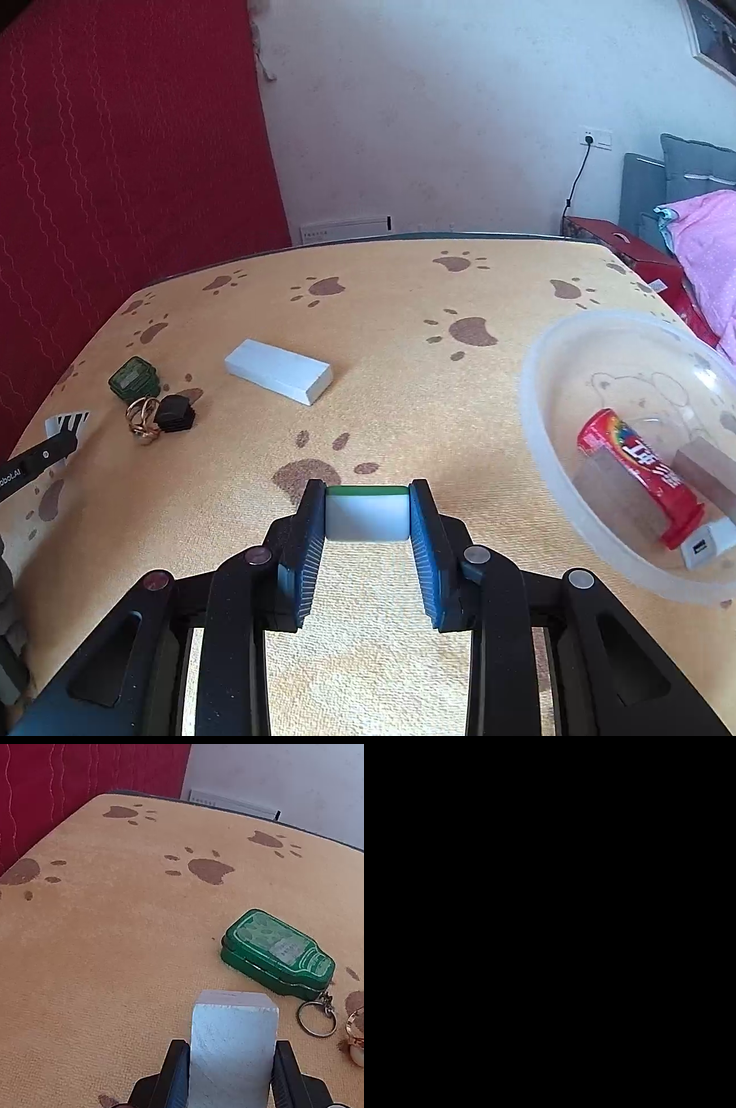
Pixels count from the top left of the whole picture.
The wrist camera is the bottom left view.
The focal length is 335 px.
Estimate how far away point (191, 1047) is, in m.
0.113
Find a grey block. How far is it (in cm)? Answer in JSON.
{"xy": [231, 1067], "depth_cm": 11.3}
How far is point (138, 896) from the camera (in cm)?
22.8
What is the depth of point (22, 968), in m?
0.159
